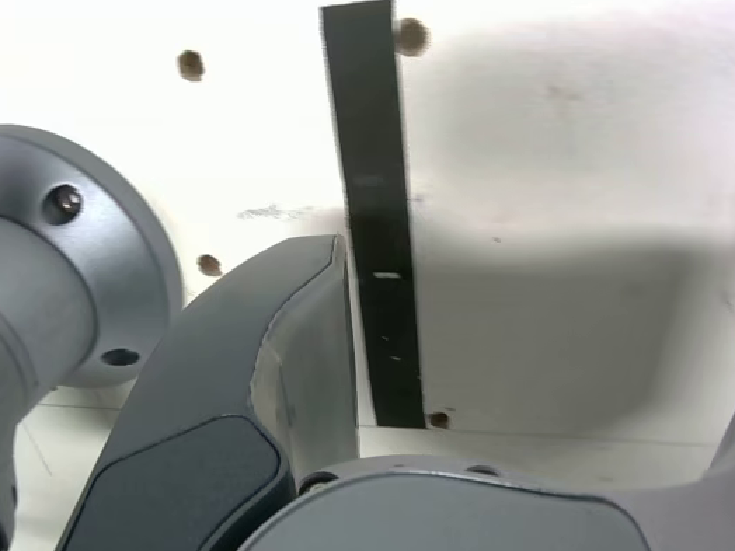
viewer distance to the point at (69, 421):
9.7 inches
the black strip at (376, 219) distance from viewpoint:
6.8 inches
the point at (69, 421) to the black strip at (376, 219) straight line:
7.2 inches
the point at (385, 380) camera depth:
8.0 inches
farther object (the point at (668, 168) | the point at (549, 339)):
the point at (549, 339)
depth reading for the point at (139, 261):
7.1 inches
